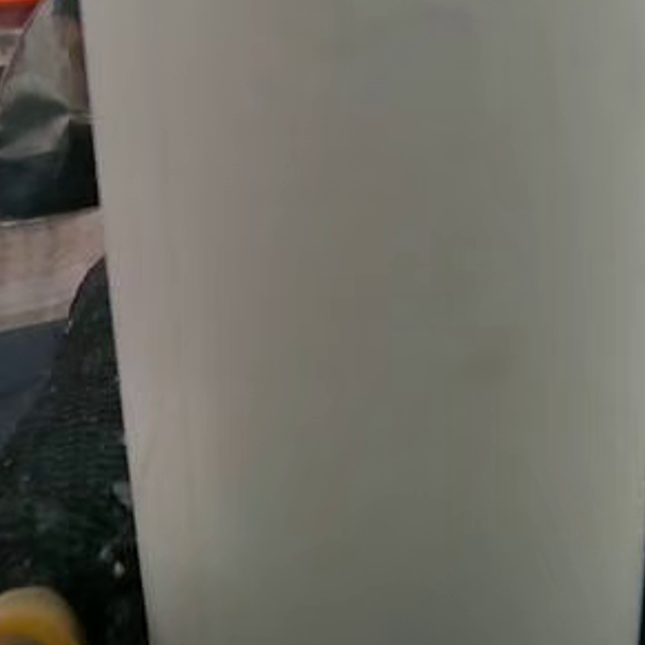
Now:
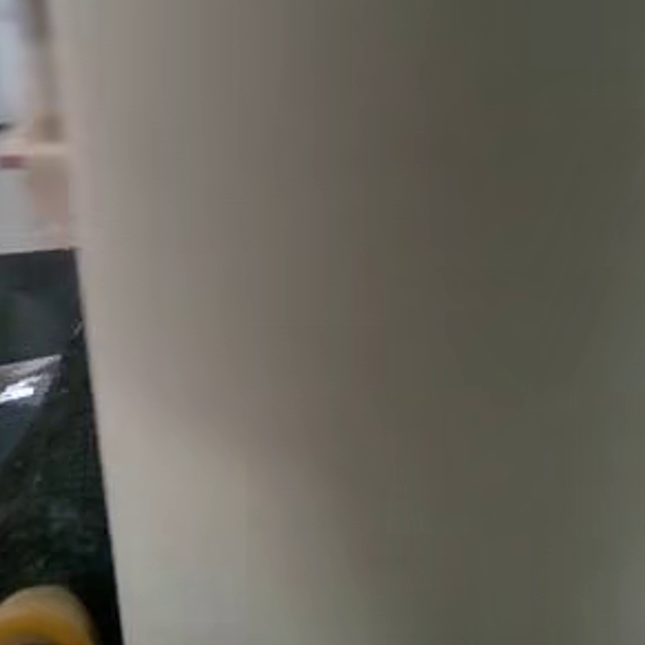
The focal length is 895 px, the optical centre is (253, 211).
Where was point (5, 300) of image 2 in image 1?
out of view
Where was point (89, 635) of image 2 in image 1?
on the gripper
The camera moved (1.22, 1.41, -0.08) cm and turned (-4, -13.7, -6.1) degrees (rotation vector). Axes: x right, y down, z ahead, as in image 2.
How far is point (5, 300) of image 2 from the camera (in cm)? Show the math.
Same point in image 1: out of view, so can't triangulate
Depth by eye ≈ 74.3 cm
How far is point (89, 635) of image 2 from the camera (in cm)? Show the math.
Same point in image 1: it moves with the camera, so can't triangulate
Depth by eye ≈ 6.1 cm
